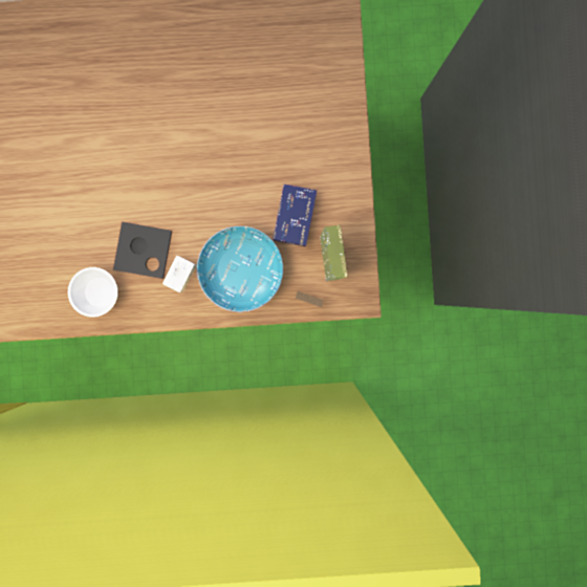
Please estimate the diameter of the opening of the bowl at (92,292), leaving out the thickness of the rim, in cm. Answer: around 9.6 cm
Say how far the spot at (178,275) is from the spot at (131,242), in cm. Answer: around 13.0 cm
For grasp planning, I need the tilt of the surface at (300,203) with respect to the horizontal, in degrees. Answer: around 0°
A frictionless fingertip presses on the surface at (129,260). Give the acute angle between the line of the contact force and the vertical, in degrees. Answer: around 0°
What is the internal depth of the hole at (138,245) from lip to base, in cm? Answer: around 0.8 cm
